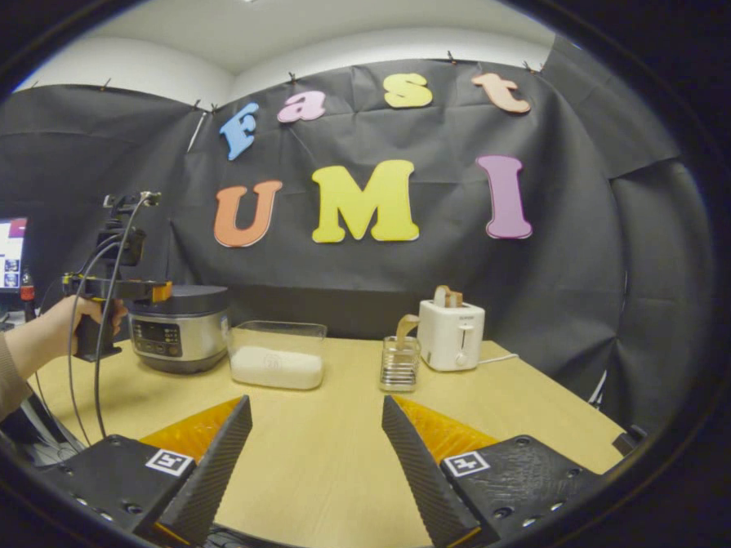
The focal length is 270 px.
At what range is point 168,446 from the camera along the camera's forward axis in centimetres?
6.1

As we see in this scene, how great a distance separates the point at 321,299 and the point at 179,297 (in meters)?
0.490

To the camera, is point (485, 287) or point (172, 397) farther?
point (485, 287)

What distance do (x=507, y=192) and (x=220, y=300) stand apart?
2.902 ft

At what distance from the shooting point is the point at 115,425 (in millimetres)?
196

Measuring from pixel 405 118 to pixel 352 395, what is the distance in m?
1.020

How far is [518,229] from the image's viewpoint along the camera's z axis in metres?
0.731

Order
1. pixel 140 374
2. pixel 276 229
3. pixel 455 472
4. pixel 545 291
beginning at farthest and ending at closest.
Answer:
pixel 276 229
pixel 545 291
pixel 140 374
pixel 455 472

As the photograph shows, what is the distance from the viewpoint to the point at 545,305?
742 mm

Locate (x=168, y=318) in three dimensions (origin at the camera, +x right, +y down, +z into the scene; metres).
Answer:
(-0.403, 0.095, 0.440)

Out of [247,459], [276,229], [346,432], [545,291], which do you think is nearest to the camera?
[247,459]

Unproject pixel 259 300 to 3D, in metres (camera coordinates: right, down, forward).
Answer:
(-0.391, 0.108, 0.938)

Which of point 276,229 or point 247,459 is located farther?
point 276,229

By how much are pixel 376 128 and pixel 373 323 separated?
0.796 m

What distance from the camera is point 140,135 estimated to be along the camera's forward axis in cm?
79.7

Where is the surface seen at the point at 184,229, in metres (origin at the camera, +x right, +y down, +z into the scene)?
(-0.794, -0.255, 1.004)

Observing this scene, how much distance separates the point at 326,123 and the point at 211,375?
1.071m

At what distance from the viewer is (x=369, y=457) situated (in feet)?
0.841

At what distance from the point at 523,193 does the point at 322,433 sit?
0.891 meters

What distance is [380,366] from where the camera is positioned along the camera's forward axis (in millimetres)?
610

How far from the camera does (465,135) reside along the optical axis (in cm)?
78.5

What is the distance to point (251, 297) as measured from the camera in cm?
94.4

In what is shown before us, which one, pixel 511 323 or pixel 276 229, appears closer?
pixel 511 323
